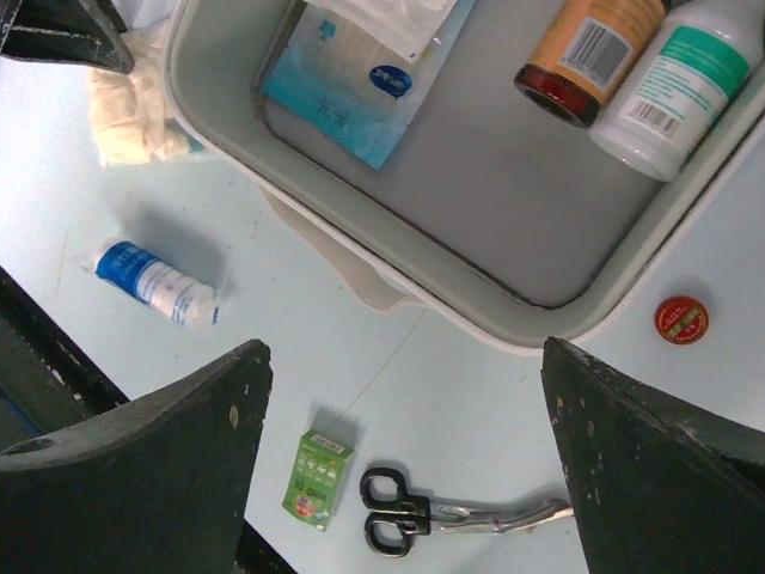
Does the green box have a width larger than 1.7 centimetres?
A: No
B: Yes
Answer:
B: Yes
closer to camera: the white bottle @ (703, 54) or the green box?
A: the white bottle
B: the green box
Answer:
A: the white bottle
Need to know the nearer one: the blue-white pack or the brown bottle @ (601, 30).
A: the blue-white pack
B: the brown bottle
Answer:
B: the brown bottle
